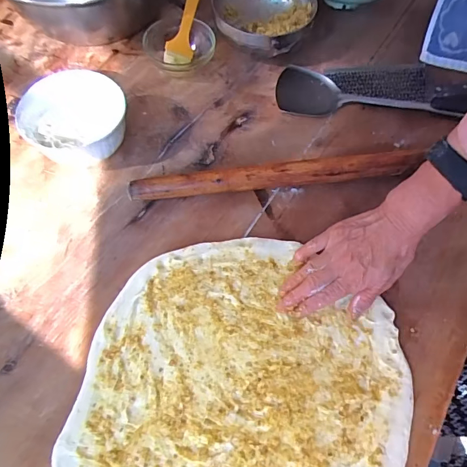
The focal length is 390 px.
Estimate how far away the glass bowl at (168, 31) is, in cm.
58.3
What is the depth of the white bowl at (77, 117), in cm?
49.8
